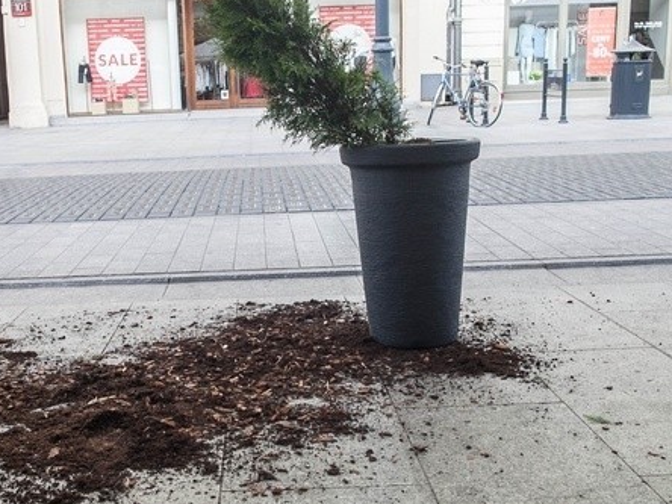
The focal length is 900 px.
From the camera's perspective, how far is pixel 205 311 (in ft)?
18.0

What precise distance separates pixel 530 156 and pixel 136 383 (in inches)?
395

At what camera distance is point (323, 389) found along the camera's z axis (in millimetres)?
4049

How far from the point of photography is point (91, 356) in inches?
182

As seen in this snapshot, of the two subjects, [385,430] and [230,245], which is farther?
[230,245]

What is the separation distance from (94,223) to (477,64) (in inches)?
484

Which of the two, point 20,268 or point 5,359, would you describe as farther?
point 20,268

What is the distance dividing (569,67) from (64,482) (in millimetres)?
23240

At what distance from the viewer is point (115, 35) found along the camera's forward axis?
2212 centimetres

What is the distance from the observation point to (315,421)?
368cm

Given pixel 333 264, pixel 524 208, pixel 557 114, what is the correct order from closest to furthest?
pixel 333 264, pixel 524 208, pixel 557 114

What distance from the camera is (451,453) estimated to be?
11.2ft

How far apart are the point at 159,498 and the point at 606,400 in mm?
2005

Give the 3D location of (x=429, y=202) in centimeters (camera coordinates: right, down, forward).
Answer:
(44, -24, 440)

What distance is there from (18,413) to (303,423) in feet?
4.06

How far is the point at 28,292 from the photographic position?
6137 millimetres

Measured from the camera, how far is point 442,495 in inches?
121

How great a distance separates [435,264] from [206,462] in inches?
66.9

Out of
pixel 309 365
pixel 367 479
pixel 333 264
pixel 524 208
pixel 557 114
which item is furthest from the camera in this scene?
pixel 557 114

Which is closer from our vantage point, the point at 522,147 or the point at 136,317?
the point at 136,317

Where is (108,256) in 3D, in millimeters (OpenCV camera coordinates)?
(-1847, 35, 7131)

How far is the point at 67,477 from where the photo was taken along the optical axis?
3.14 meters

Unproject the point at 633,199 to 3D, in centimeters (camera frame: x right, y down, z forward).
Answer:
(292, -52, 929)
